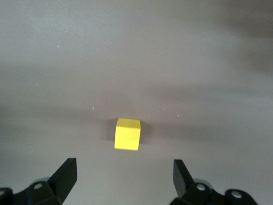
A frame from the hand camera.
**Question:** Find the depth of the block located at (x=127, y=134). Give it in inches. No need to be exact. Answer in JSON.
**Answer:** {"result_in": 13}

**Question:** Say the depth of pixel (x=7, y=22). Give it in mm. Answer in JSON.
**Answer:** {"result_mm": 321}

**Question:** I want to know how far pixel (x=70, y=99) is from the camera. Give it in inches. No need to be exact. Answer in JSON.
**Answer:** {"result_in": 14}

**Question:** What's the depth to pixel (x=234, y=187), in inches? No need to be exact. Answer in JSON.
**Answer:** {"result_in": 17}

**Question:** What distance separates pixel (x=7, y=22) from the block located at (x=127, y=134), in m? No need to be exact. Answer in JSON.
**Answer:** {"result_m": 0.32}

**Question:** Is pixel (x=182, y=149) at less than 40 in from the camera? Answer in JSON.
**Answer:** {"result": true}

